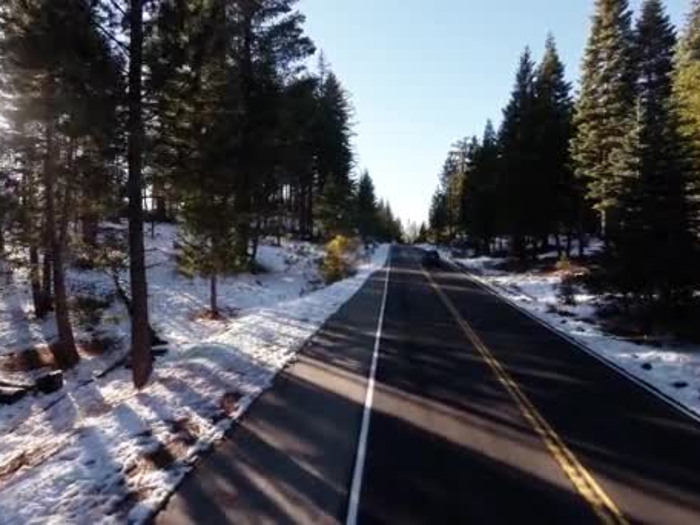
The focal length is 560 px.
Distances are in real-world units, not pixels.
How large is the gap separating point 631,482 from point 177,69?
11.3m

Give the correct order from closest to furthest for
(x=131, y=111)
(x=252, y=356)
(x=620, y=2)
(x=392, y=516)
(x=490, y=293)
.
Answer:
(x=392, y=516) < (x=131, y=111) < (x=252, y=356) < (x=490, y=293) < (x=620, y=2)

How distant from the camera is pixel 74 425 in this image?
431 inches

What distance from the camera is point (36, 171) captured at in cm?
1612

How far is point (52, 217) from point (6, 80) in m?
3.74

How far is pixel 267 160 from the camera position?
81.4ft

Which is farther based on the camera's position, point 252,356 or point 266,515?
point 252,356

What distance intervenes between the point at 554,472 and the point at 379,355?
749cm

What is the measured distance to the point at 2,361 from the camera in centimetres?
1663

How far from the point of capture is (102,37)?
1193 centimetres

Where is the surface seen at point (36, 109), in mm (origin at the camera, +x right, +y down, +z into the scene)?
(-7459, -3625, 13346)

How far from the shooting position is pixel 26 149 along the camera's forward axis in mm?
15529

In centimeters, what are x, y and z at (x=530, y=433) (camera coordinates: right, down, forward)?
(281, 267, 877)

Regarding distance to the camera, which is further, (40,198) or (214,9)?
(40,198)

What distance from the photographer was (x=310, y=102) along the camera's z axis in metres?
32.0

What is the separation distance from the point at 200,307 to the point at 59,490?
1756 cm

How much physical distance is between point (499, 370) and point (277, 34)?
20084 mm

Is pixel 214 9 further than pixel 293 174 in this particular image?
No

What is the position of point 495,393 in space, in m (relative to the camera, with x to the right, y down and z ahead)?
(2.80, 2.54, 10.89)

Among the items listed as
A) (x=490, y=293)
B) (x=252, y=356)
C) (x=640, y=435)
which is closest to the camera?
(x=640, y=435)

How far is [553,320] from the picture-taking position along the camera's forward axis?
19.9 meters

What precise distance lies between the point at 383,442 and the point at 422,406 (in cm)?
195

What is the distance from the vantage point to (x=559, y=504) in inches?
258
